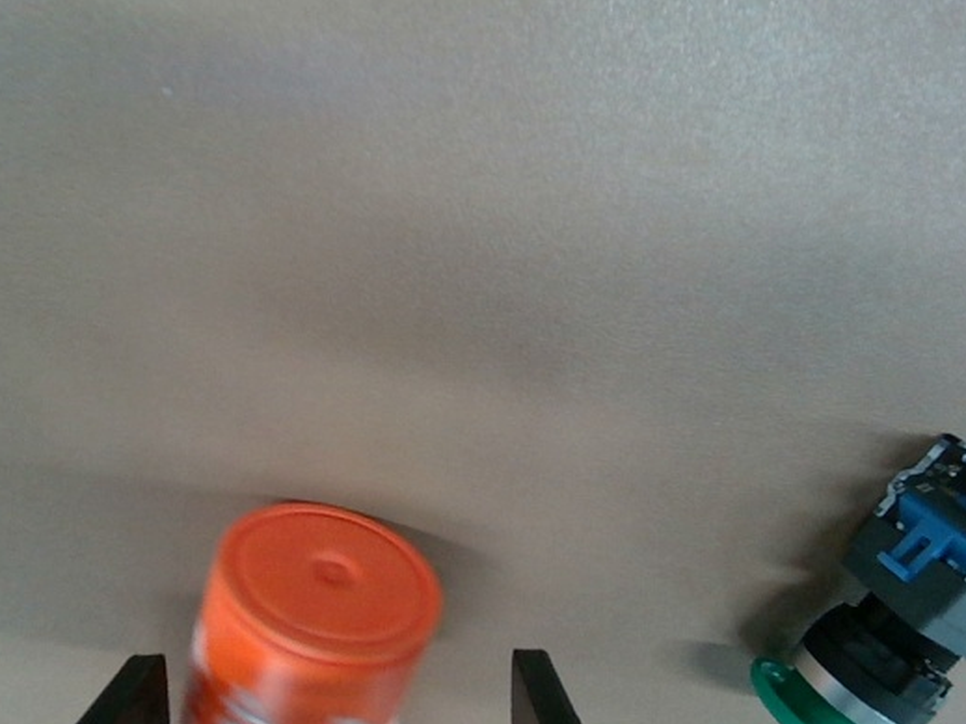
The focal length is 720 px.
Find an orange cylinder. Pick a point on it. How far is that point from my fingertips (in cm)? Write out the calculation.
Where the fingertips would meet: pixel (342, 679), depth ~ 16.4 cm
Orange cylinder: pixel (321, 603), depth ~ 12.9 cm
Forward = object depth - fingertip depth = 12.9 - 16.4 = -3.5 cm
Right of the fingertips ~ -0.2 cm
Down from the fingertips ~ -2.7 cm
Total distance = sqrt(forward**2 + right**2 + down**2) = sqrt((-3.5)**2 + (-0.2)**2 + (-2.7)**2) = 4.4 cm
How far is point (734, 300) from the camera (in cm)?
14.5
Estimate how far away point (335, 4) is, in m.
0.117
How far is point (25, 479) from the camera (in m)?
0.151
